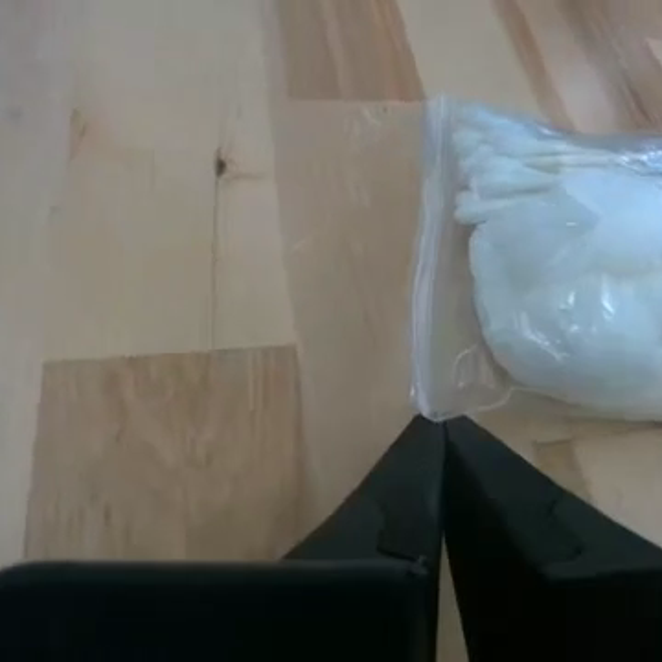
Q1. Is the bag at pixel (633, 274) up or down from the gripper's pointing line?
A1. up

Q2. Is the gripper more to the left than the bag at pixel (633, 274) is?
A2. Yes

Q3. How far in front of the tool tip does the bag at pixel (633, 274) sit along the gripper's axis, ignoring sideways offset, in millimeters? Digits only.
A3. 16

